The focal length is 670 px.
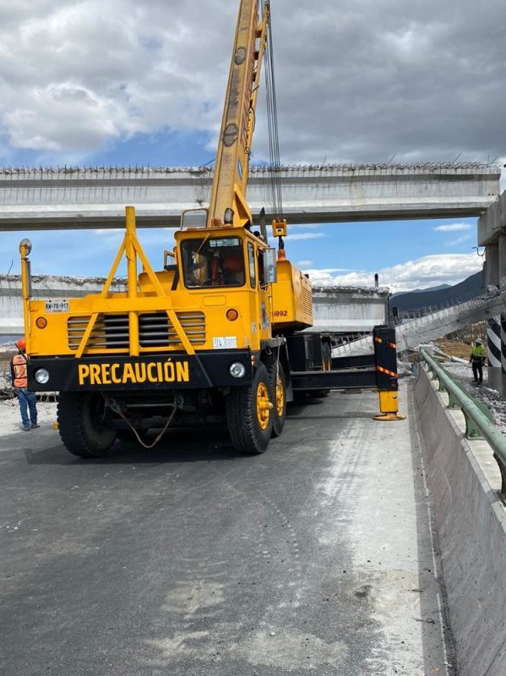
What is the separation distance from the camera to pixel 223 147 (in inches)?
457

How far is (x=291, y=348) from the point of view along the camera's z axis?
507 inches

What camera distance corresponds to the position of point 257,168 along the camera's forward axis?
69.9 ft

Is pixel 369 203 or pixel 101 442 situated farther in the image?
pixel 369 203

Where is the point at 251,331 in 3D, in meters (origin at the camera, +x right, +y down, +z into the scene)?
(-0.02, -0.08, 8.57)

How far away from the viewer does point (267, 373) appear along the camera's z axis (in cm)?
973

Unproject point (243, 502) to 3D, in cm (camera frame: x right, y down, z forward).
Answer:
(-9, 162, 657)

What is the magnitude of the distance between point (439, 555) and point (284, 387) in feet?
22.4

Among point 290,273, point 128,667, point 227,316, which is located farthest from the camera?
point 290,273

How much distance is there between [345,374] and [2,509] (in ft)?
22.5

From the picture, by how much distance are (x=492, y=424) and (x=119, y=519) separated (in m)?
3.56

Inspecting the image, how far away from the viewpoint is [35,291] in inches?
883

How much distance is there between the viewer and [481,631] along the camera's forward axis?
10.1 ft

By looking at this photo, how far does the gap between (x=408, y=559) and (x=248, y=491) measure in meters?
2.48

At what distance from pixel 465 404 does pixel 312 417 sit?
24.5ft

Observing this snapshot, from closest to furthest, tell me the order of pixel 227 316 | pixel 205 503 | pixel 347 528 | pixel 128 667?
1. pixel 128 667
2. pixel 347 528
3. pixel 205 503
4. pixel 227 316

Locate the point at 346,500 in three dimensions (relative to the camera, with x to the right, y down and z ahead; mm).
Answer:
(914, 1581, 6462)

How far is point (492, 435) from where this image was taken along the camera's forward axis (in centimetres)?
376

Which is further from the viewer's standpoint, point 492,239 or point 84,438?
point 492,239

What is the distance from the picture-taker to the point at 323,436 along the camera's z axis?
10.3 metres

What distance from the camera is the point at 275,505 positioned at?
6.37m

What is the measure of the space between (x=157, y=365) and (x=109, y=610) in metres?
4.36

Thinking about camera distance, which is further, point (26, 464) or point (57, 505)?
point (26, 464)
